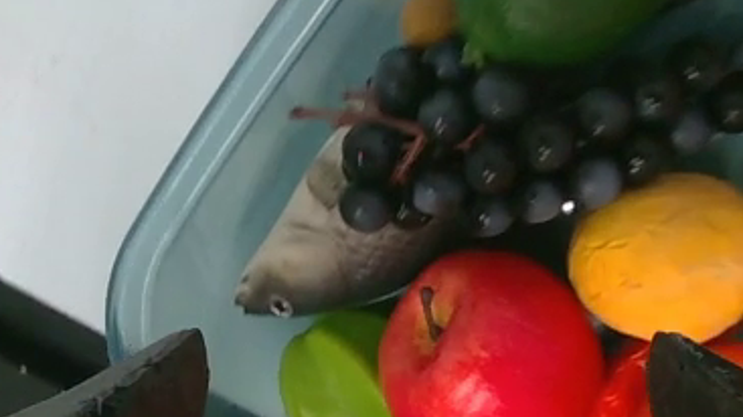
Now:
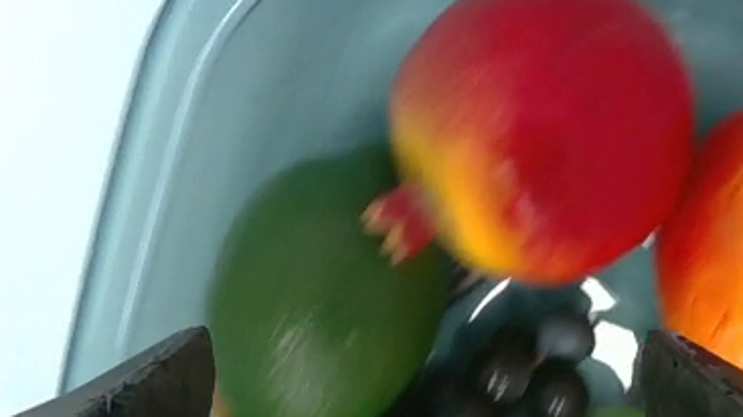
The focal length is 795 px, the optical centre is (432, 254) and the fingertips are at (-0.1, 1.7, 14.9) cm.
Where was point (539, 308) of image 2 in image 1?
[733, 38]
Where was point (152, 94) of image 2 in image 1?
out of view
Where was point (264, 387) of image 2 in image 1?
out of view
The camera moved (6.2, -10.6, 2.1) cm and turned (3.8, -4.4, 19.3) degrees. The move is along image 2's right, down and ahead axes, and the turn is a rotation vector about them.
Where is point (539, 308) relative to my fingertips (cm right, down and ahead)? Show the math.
In image 1: (733, 38)
Lens distortion: small
Corrected for the turn = (733, 38) rotated by (-3.8, 4.4, -19.3) degrees = (715, -10)
Disparity in y = -10 − 308 = -318 px
Pixels from centre = -10 − 254 = -264 px
Depth = (focal length × move down − pixels from centre × move ahead) ÷ disparity = (795 × (-10.6) − (-264) × 2.1) ÷ (-318) = (-8427 − (-554.4)) ÷ (-318) = -7872.6 ÷ (-318) = 24.8 cm
Right of the camera = (x − centre x) × depth ÷ focal length = (539 − 432) × 24.8 ÷ 795 = 3.3 cm
Down from the camera = (y − centre y) × depth ÷ focal length = (308 − 254) × 24.8 ÷ 795 = 1.7 cm
From the fingertips = (right, down, depth) − fingertips = (3.3, 1.7, 24.8) − (-0.1, 1.7, 14.9) = (3.4, 0.0, 9.9) cm
Between the fingers? no
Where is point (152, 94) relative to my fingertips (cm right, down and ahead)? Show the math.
In image 1: out of view, so can't triangulate
Depth ≈ 17.3 cm
Right of the camera = (x − centre x) × depth ÷ focal length = (152 − 432) × 17.3 ÷ 795 = -6.1 cm
Down from the camera = (y − centre y) × depth ÷ focal length = (94 − 254) × 17.3 ÷ 795 = -3.5 cm
From the fingertips = (right, down, depth) − fingertips = (-6.1, -3.5, 17.3) − (-0.1, 1.7, 14.9) = (-6.0, -5.2, 2.4) cm
Between the fingers? no
